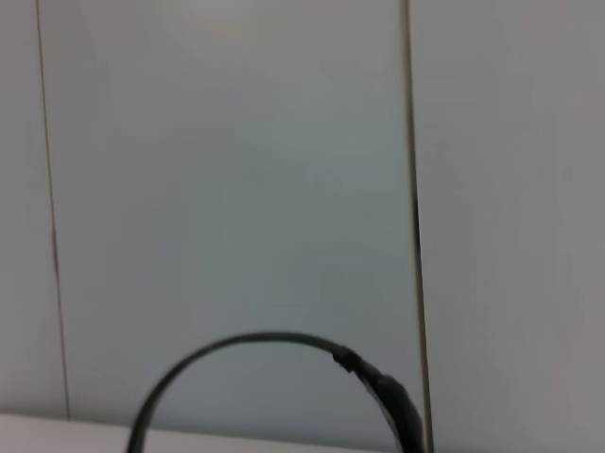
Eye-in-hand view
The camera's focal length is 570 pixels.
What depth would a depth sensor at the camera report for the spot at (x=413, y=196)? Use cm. about 46.1 centimetres
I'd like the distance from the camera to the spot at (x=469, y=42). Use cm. about 43.6 centimetres
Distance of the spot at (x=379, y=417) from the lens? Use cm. about 48.7 centimetres
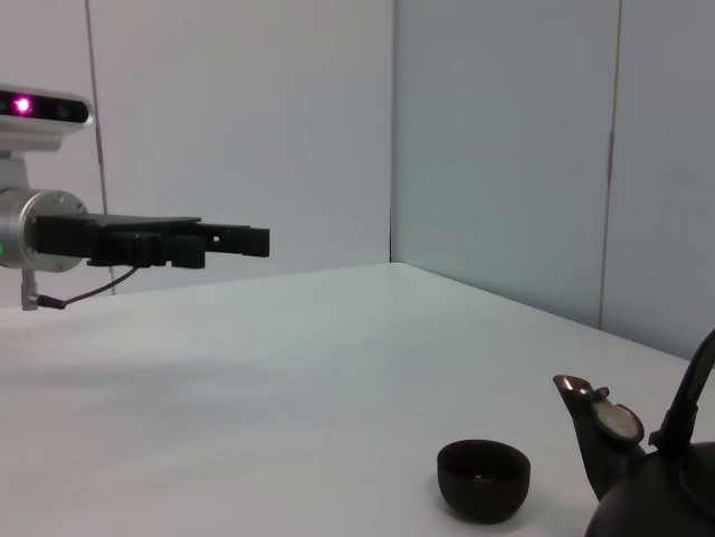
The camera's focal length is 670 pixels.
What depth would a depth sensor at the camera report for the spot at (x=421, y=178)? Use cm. about 93.7 centimetres
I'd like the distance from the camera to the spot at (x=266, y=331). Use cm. about 69.2 centimetres
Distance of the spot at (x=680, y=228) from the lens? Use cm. about 60.8 centimetres
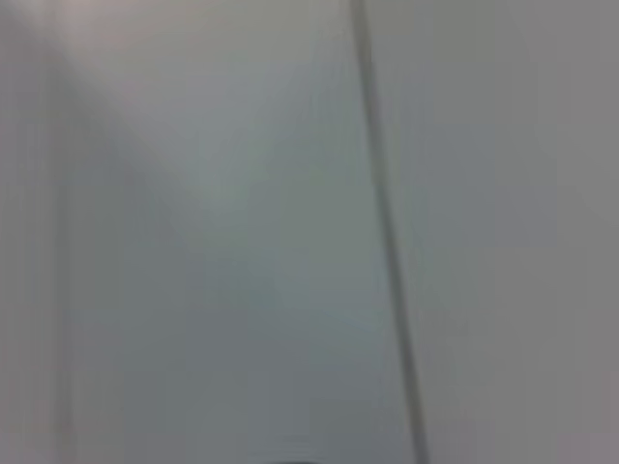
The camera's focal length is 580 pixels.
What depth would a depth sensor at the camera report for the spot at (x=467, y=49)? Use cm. about 57.4 centimetres
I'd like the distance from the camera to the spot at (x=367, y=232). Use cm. about 58.1 centimetres
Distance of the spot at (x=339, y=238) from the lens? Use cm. about 58.9 centimetres
